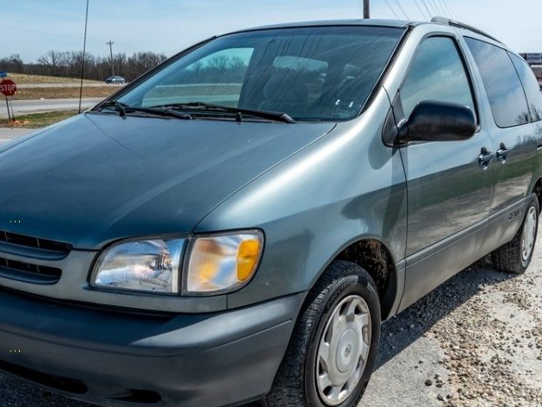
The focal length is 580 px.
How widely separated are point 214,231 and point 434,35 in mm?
2096

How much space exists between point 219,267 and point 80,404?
116 cm

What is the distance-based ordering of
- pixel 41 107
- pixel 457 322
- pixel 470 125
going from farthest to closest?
pixel 41 107
pixel 457 322
pixel 470 125

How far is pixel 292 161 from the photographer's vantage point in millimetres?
2183

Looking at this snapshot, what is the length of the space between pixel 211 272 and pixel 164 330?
0.24m

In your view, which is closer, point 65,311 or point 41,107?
point 65,311

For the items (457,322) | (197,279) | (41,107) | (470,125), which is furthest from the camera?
(41,107)

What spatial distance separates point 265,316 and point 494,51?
3.20 metres

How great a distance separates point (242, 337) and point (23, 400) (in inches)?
50.2

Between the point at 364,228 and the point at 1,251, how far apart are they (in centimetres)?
139

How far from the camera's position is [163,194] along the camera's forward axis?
202cm

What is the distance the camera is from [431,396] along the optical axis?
2741mm

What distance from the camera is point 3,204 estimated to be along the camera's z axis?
2.16m

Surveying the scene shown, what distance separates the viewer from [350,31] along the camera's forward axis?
3210 millimetres

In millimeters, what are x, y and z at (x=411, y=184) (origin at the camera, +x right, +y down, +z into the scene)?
(642, -87, 2678)

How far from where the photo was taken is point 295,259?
2.04 m

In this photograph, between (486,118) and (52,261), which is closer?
(52,261)

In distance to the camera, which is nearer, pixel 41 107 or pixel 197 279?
pixel 197 279

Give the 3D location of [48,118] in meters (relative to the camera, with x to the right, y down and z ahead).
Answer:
(-8.64, -3.29, 22.33)

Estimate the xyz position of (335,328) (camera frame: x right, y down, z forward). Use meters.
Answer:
(0.26, 0.50, 2.30)

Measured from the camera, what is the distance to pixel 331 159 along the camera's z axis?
2.28 metres

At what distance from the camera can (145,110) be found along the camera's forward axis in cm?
302

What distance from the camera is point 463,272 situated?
4727mm
